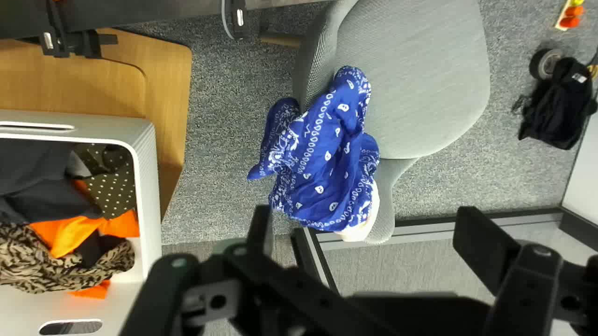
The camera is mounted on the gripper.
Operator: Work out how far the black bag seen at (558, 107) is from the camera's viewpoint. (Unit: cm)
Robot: 130.1 centimetres.
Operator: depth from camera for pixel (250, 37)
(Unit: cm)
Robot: 121.3 centimetres.
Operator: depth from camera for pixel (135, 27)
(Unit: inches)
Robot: 45.0 inches.
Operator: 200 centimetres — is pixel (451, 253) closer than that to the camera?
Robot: Yep.
